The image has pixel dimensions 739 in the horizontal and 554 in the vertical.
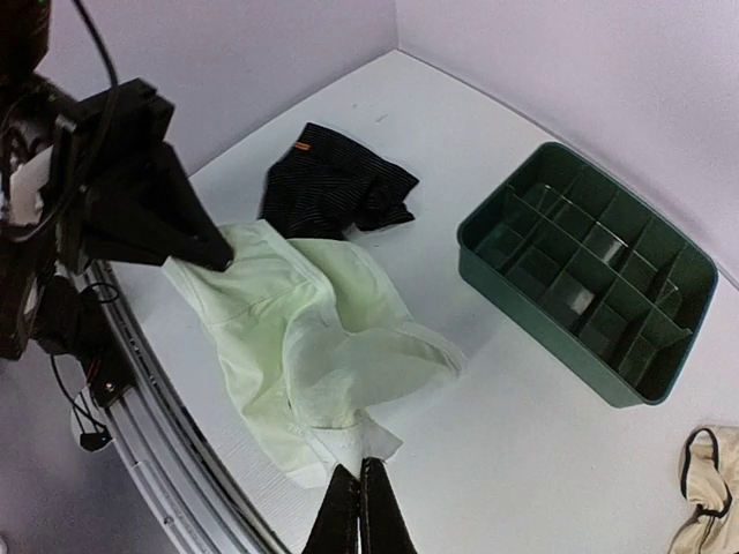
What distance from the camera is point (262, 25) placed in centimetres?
54.6

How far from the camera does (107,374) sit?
46.4 cm

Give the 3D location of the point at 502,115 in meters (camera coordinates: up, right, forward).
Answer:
(0.288, 0.252, 0.637)

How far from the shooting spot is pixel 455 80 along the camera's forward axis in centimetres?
69.5

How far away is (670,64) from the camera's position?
0.359m

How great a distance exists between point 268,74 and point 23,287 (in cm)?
62.5

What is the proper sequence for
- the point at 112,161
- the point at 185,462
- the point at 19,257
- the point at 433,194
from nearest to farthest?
1. the point at 19,257
2. the point at 112,161
3. the point at 185,462
4. the point at 433,194

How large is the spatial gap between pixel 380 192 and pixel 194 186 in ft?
1.091

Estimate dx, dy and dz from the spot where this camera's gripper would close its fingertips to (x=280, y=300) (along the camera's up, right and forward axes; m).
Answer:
(0.040, -0.044, 0.122)

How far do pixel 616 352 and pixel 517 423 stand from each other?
0.503 ft

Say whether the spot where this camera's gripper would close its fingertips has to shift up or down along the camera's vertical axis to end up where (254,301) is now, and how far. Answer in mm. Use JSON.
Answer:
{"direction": "up", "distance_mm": 39}

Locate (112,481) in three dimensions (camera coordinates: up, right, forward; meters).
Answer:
(-0.267, -0.326, 0.402)

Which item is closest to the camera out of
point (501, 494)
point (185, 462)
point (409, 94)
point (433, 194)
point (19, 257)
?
point (19, 257)

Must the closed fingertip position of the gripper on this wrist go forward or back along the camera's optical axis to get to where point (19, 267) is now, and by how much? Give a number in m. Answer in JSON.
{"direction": "forward", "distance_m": 0.021}

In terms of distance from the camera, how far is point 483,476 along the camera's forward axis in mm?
389

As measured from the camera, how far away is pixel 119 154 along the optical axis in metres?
0.169

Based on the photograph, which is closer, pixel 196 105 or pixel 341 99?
pixel 196 105

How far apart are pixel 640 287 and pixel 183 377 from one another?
2.072ft

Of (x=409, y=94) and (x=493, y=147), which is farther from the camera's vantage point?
(x=409, y=94)

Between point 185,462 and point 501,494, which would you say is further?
point 185,462

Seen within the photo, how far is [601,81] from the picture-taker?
0.469 m

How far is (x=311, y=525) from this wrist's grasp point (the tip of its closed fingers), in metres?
0.370

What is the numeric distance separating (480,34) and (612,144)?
29.5cm

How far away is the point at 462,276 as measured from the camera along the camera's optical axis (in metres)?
0.492

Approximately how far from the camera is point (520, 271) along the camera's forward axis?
49.2 cm

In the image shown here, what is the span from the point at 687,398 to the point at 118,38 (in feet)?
2.955

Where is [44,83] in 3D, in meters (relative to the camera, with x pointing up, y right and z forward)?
(0.110, -0.179, 0.156)
